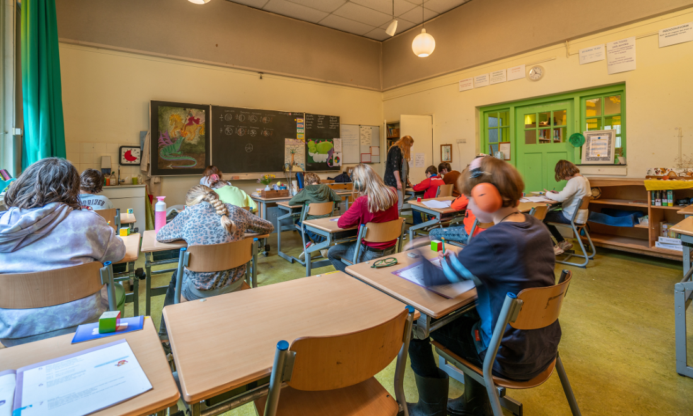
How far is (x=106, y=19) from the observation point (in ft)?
15.7

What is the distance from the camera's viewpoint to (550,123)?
5.19m

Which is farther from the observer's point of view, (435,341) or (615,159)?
(615,159)

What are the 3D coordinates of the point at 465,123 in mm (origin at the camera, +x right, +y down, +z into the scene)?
(2100, -1487, 6098)

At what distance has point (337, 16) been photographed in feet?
20.8

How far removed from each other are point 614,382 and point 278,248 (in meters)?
3.69

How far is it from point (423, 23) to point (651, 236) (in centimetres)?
508

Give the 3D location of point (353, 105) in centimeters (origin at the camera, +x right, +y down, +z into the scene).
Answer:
(15, -218, 735)

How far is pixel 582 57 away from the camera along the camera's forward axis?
15.2ft

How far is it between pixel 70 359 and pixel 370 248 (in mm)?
2013

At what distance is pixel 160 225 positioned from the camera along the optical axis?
8.17ft

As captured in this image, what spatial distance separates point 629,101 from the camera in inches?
169

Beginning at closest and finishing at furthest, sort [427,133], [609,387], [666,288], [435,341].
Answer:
[435,341]
[609,387]
[666,288]
[427,133]

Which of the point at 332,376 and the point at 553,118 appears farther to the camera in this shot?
the point at 553,118

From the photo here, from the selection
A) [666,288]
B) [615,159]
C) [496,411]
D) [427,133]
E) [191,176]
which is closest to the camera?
[496,411]

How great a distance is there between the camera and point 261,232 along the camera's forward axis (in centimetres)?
227

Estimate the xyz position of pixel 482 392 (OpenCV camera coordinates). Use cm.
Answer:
(58, 78, 146)

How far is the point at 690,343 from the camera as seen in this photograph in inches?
85.0

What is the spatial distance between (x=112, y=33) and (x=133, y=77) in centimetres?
60

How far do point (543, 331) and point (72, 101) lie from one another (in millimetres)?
5912

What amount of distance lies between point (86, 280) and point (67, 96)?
15.0ft

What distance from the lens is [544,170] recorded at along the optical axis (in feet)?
17.4

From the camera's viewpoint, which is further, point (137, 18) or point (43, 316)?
point (137, 18)
